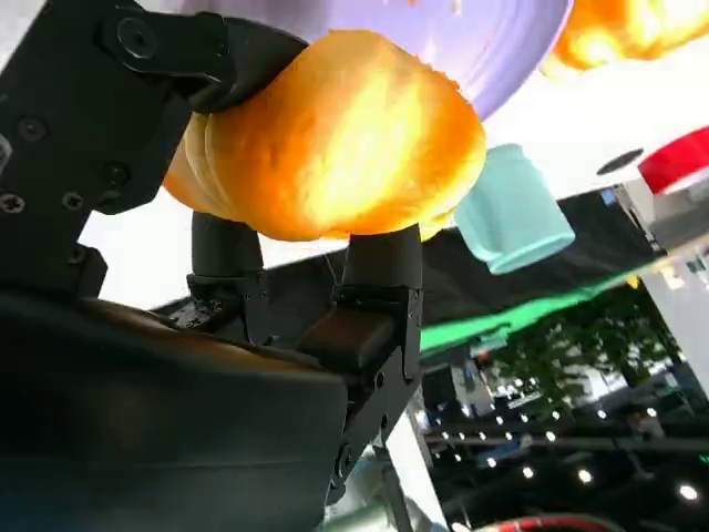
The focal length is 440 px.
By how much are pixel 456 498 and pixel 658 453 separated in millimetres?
1873

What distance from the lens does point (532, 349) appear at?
403.5 cm

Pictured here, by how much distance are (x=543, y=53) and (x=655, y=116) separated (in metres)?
0.299

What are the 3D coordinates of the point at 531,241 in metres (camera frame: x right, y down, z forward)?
(0.146, -0.025, 0.360)

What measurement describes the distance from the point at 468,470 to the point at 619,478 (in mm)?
1390

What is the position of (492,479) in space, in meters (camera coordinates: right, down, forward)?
(1.393, 2.123, 4.378)

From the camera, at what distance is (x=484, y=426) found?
4495 mm

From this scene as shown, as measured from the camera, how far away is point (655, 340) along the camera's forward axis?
3314 mm

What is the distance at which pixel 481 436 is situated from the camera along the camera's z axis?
4.451 meters

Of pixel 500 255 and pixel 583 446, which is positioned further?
pixel 583 446

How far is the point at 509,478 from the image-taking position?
438.1 cm

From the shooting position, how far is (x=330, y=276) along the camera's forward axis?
82.4 centimetres

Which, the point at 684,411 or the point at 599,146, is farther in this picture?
the point at 684,411

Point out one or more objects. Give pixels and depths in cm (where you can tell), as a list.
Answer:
- roll (334, 150)
- plate (487, 33): 22.6 cm

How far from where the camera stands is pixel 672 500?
3769mm

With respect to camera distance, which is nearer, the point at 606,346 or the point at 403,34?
the point at 403,34

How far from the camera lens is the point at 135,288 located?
0.404 metres

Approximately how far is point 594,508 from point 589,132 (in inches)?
192.42
